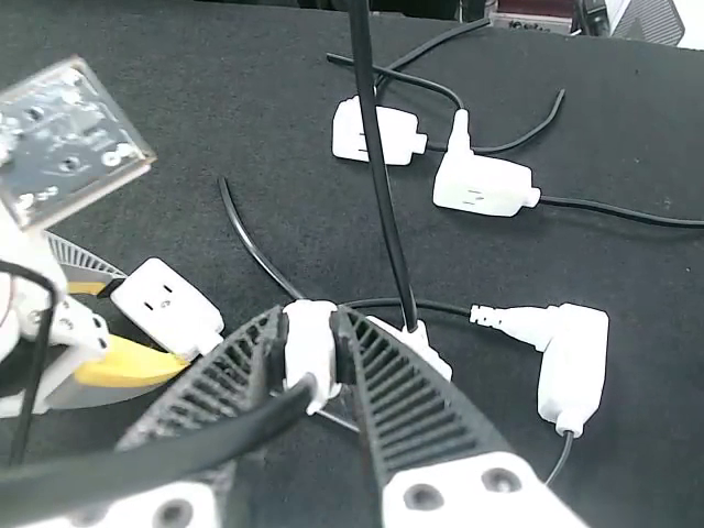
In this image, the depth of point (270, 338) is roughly 12 cm.
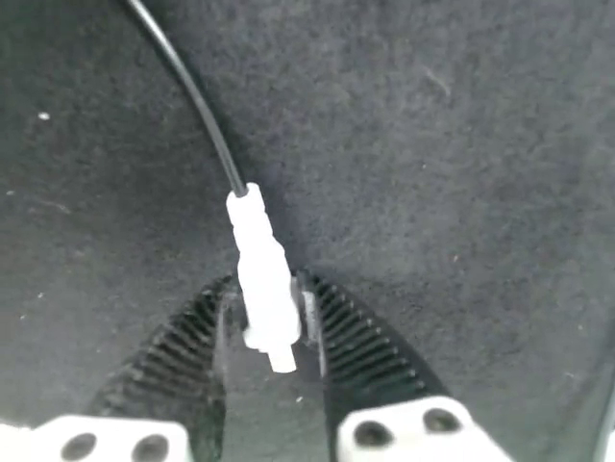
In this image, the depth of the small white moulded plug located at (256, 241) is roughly 11 cm.
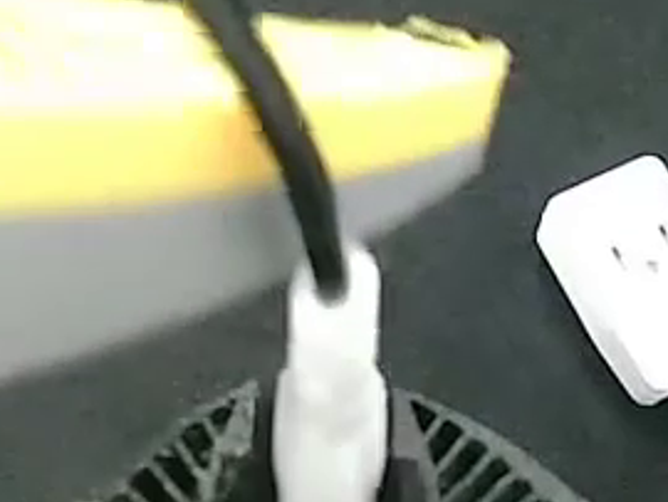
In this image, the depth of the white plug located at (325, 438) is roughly 12 cm.
